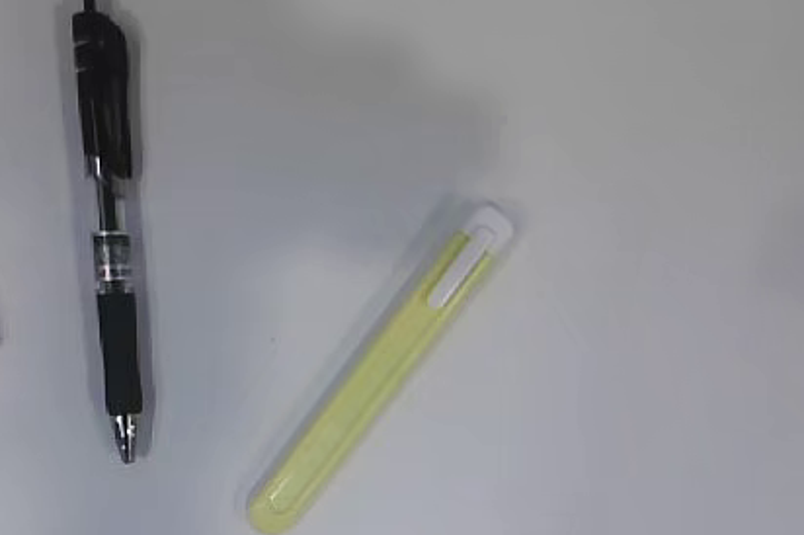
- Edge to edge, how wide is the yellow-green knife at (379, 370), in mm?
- about 16 mm
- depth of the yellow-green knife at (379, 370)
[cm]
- about 30.8 cm
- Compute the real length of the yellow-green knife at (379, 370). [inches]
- about 5.0 in
